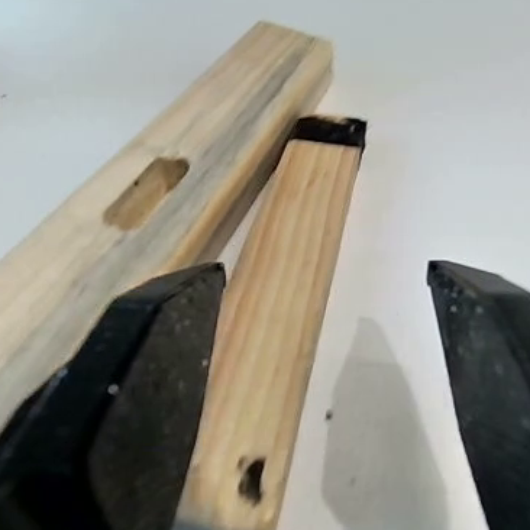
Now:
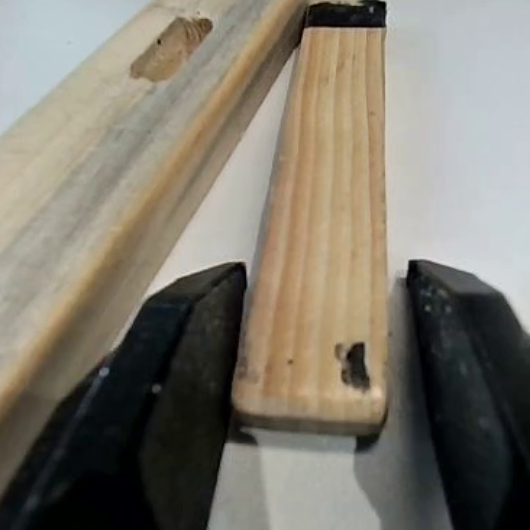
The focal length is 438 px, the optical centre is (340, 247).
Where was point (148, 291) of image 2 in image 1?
hidden
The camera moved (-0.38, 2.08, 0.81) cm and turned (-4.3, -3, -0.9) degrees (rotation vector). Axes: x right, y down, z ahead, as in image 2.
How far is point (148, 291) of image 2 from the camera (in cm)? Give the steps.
Match in image 1: hidden, so can't triangulate
Estimated depth ≈ 10.1 cm
